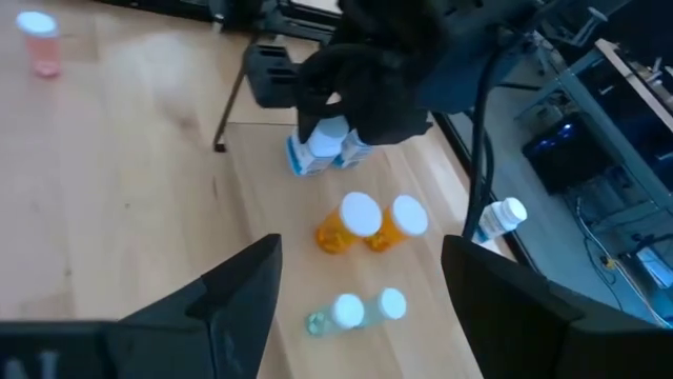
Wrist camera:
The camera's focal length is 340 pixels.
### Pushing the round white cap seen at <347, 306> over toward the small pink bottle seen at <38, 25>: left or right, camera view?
left

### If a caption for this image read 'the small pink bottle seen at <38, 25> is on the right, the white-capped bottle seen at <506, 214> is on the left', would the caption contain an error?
yes

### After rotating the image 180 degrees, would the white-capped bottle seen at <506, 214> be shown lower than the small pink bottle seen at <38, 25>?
no

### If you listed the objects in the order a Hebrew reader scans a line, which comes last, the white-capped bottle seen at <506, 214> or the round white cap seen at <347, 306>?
the round white cap

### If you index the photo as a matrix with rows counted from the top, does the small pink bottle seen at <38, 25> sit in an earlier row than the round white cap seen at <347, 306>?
yes

